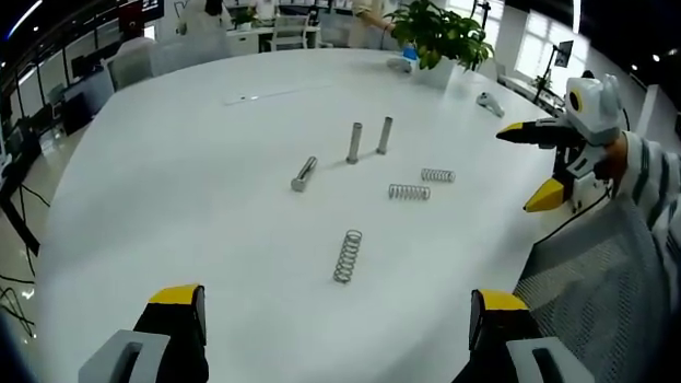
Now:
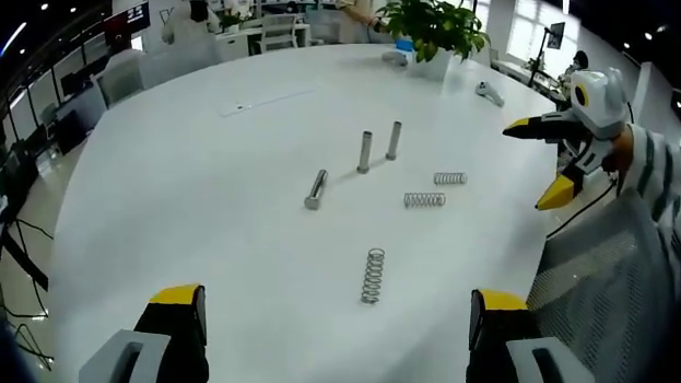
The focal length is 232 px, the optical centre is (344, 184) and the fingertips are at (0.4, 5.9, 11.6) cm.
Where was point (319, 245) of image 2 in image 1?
[300, 224]
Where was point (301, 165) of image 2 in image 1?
[294, 155]
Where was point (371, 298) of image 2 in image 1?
[343, 277]
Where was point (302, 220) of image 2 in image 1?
[287, 201]
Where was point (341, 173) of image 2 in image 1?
[330, 162]
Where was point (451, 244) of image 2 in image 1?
[432, 237]
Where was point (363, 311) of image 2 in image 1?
[338, 293]
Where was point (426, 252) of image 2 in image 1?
[406, 241]
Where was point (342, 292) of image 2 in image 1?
[316, 270]
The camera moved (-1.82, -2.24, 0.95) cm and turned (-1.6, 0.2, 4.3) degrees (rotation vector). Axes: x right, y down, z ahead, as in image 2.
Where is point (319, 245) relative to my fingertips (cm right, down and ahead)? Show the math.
In image 1: (300, 224)
Lens distortion: small
Corrected for the turn = (300, 224) rotated by (1.6, -0.2, -4.3) degrees = (302, 221)
Shift in y = 221 − 245 = -24 px
Pixels from centre = 221 − 184 = 37 px
Depth = (focal length × move down − pixels from centre × move ahead) / shift = (232 × (-2.24) − 37 × 0.95) / (-24) = (-519.68 − 35.15) / (-24) = -554.83 / (-24) = 23.1 cm
Right of the camera = (x − centre x) × depth / focal length = (319 − 344) × 23.1 / 232 = -2.5 cm
Down from the camera = (y − centre y) × depth / focal length = (245 − 184) × 23.1 / 232 = 6.1 cm
Offset = (right, down, depth) − fingertips = (-2.5, 6.1, 23.1) − (0.4, 5.9, 11.6) = (-2.9, 0.2, 11.5) cm
If I closed now, would that point be between the fingertips? no
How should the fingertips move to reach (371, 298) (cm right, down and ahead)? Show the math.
In image 1: (343, 277)
Lens distortion: too large to triangulate
Depth by eye ≈ 18.5 cm
Right of the camera ≈ 2.3 cm
Down from the camera ≈ 9.9 cm
Offset = (right, down, depth) − fingertips = (2.3, 9.9, 18.5) − (0.4, 5.9, 11.6) = (1.9, 4.0, 6.9) cm
If I closed now, would that point be between the fingertips? no
